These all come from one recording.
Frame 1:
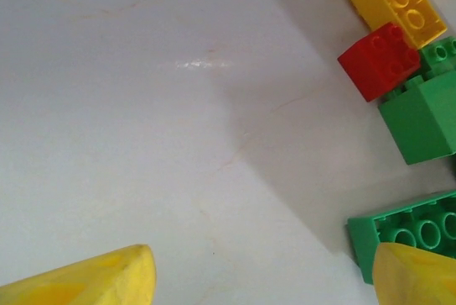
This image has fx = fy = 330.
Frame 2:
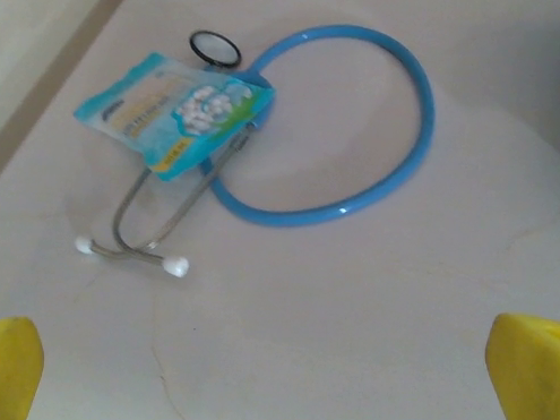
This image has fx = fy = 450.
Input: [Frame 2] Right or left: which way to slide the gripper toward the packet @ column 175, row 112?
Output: Left.
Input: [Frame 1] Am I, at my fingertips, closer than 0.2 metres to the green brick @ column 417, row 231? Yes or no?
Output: Yes.
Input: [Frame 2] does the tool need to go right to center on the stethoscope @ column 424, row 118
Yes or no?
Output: Yes.
